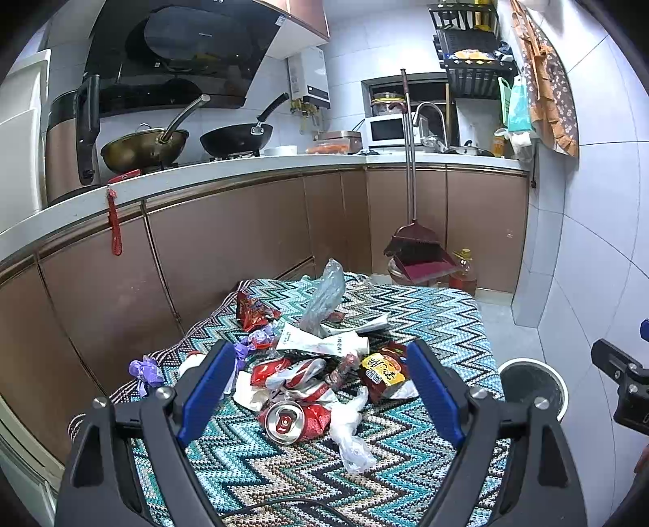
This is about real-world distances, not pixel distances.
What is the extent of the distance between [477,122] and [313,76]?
3.979 ft

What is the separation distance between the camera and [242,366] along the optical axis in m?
0.355

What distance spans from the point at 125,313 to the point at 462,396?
22.14 inches

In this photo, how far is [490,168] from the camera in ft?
3.083

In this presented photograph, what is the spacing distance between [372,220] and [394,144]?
717mm

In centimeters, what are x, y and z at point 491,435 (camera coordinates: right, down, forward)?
(5.0, 4.7, 4.8)

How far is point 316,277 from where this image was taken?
3.324ft

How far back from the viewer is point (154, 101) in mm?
700

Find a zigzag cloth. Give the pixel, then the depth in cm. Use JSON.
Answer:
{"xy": [426, 324], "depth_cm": 41.4}

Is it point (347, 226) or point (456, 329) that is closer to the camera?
point (456, 329)

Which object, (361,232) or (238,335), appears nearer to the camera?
(238,335)

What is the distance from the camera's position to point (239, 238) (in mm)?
651

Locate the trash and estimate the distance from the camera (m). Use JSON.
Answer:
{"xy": [316, 365], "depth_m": 0.301}

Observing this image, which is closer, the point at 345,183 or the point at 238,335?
the point at 238,335

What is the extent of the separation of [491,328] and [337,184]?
1.029 metres

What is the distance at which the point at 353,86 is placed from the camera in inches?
62.04

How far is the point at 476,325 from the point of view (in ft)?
1.268

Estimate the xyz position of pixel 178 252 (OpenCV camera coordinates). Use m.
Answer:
(-0.324, -0.047, 0.497)

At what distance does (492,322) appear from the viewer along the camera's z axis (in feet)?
3.468
